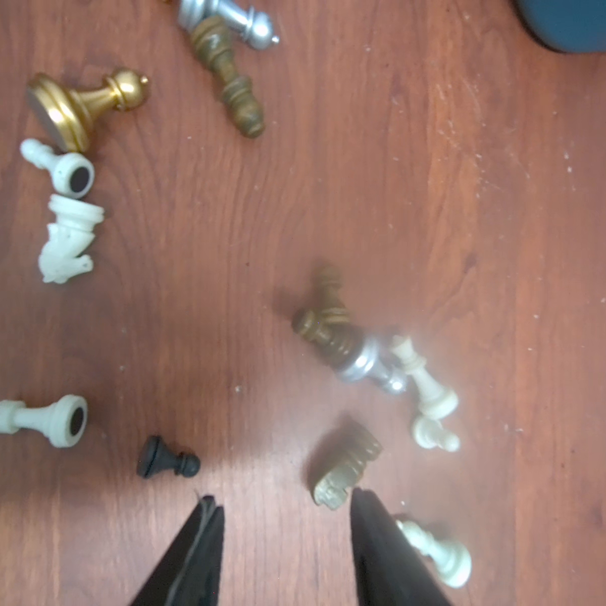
[request] so is the gold pawn at (67, 110) left of the tool tip or what
Options: Yes | No
[reply] Yes
[request] Homework: in the wrist camera image, how far above or below the gripper axis is the gold pawn at (67, 110)?
Options: down 3.6 inches | up 3.6 inches
[reply] up 3.6 inches
[request] Looking at the image, is the black pawn at (158, 459) situated on the gripper's left or right?
Options: left | right
[reply] left
